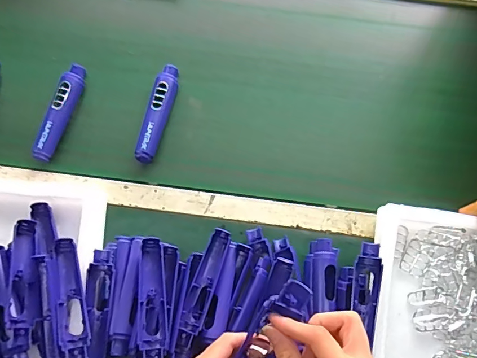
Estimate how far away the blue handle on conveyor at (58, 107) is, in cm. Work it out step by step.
Edges: (80, 64), (40, 161)
Real size ~ 17.1 cm
Apparent size = sqrt((80 - 40)**2 + (161 - 64)**2) = 105 px
Focal length ~ 410 px
Distance from the camera = focal length * real size / apparent size = 410 * 17.1 / 105 = 66.8 cm
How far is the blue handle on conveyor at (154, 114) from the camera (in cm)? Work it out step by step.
Edges: (172, 64), (142, 163)
Real size ~ 17.0 cm
Apparent size = sqrt((172 - 142)**2 + (163 - 64)**2) = 103 px
Distance from the camera = focal length * real size / apparent size = 410 * 17.0 / 103 = 67.7 cm
